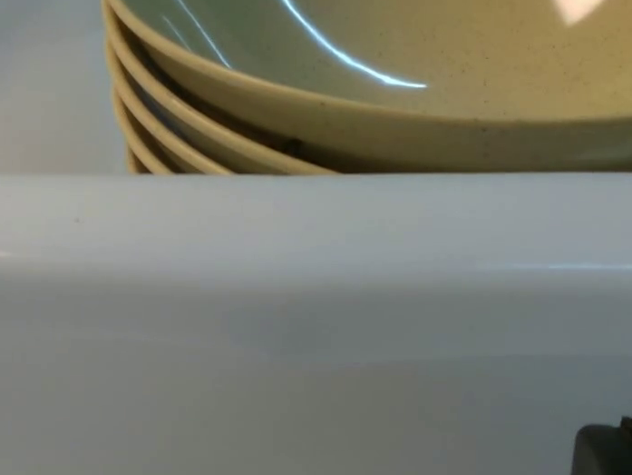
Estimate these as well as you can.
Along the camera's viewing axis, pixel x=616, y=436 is 4.2 inches out.
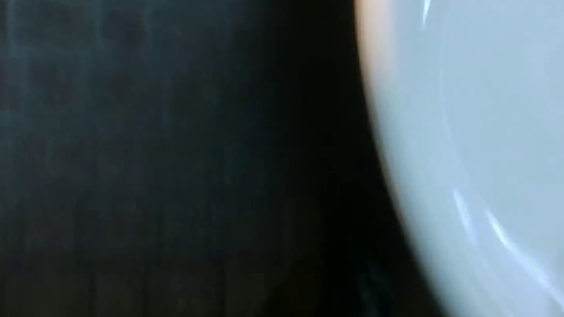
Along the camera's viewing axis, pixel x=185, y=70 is 4.7 inches out.
